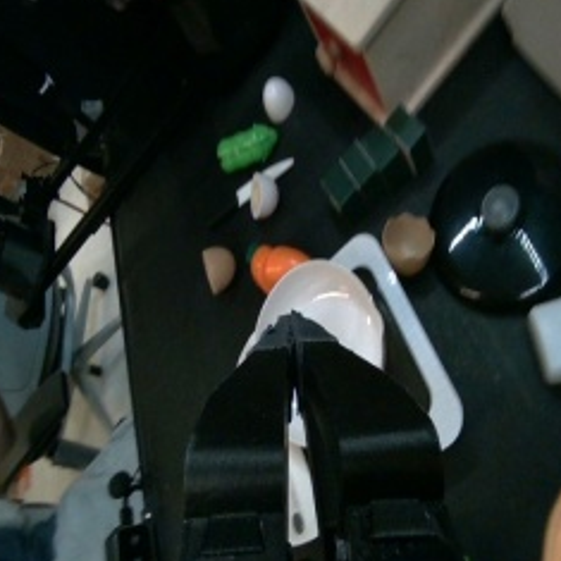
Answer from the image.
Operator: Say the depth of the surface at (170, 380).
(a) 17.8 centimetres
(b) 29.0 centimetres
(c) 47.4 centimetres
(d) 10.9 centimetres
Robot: c
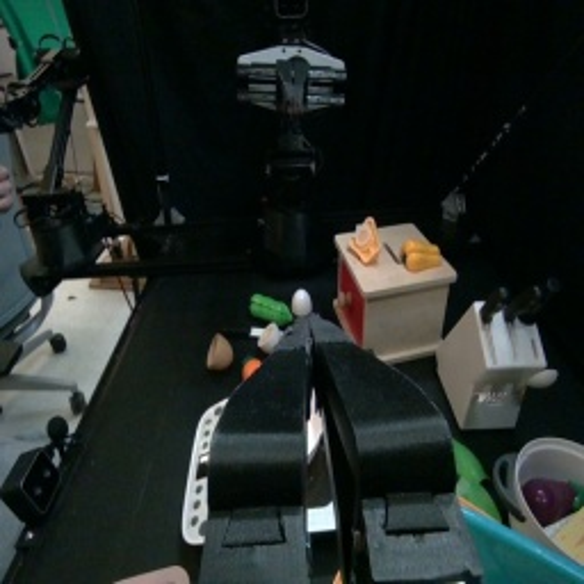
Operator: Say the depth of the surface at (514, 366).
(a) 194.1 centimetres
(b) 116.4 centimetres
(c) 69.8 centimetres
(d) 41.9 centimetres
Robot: d
